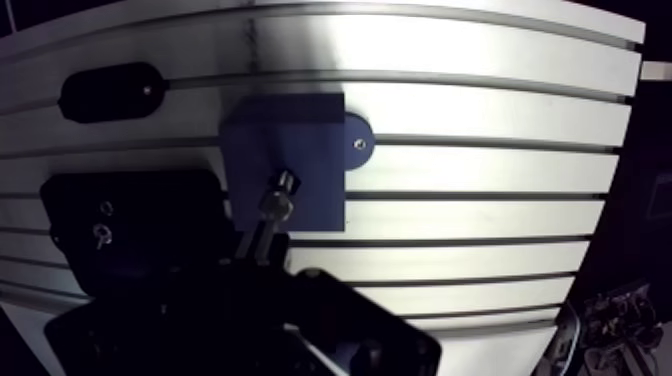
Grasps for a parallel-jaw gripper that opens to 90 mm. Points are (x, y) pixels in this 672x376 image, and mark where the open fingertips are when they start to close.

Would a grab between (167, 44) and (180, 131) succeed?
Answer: No

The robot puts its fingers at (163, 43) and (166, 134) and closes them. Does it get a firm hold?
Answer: No

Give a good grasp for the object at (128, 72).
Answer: [[107, 56], [117, 129]]

